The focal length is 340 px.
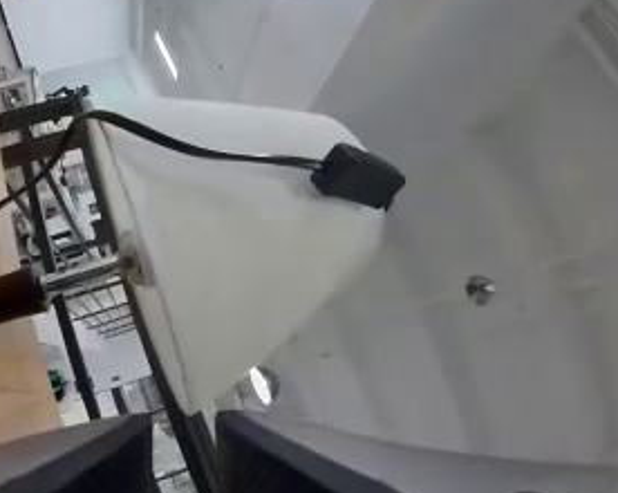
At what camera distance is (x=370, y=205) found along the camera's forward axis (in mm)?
221

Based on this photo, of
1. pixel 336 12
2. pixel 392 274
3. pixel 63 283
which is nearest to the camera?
pixel 63 283

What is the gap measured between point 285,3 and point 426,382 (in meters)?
4.347

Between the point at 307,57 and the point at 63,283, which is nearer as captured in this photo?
the point at 63,283

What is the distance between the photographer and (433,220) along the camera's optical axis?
3218mm

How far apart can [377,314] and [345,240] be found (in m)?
4.012

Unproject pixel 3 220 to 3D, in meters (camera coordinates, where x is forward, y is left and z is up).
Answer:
(0.426, 0.523, 0.050)

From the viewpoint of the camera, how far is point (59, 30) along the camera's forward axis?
4.334 meters

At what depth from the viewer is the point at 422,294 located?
354.6cm

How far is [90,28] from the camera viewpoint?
4741 millimetres

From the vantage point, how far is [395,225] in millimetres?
3567

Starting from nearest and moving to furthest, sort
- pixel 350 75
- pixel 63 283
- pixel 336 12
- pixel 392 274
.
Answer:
pixel 63 283
pixel 350 75
pixel 336 12
pixel 392 274

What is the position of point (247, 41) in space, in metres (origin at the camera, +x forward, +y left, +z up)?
(4.117, 0.637, 2.720)

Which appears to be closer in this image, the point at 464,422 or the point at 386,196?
the point at 386,196

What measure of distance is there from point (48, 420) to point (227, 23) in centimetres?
524.0

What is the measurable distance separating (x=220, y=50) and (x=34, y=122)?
15.289ft

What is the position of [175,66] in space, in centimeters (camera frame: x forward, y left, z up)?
(544.3, 219.7, 336.8)

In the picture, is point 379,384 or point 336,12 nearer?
point 336,12

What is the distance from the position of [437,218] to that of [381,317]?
1.368 meters

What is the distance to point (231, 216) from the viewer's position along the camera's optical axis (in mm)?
185

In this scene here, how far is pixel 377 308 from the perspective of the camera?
4.056 m

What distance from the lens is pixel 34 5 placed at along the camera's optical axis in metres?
3.722

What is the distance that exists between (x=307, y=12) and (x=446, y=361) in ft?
12.330
